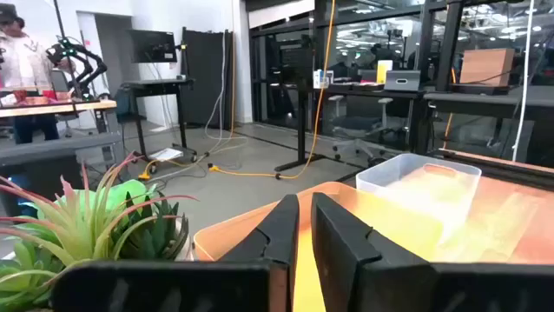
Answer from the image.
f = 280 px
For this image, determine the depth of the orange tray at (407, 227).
36 cm

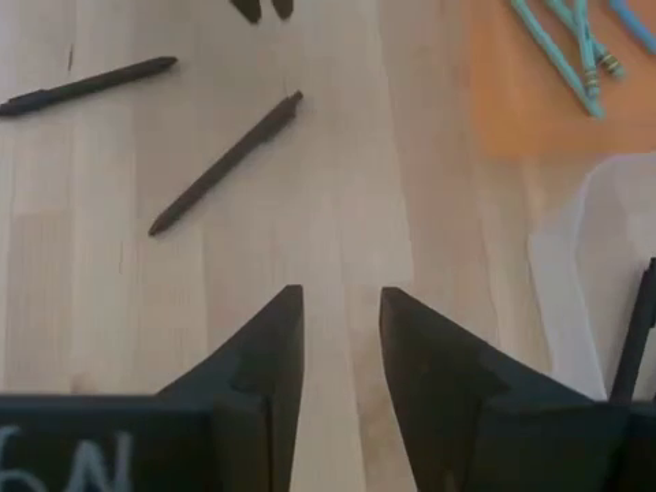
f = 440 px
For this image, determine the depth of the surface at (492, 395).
6 cm

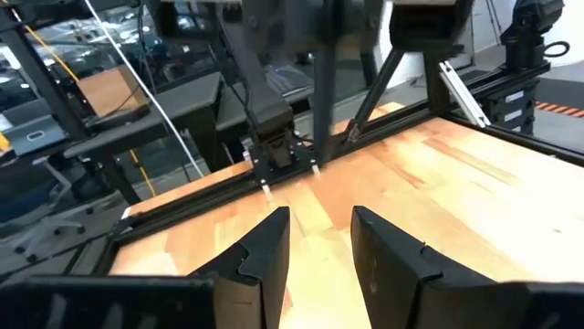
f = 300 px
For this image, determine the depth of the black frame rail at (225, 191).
59 cm

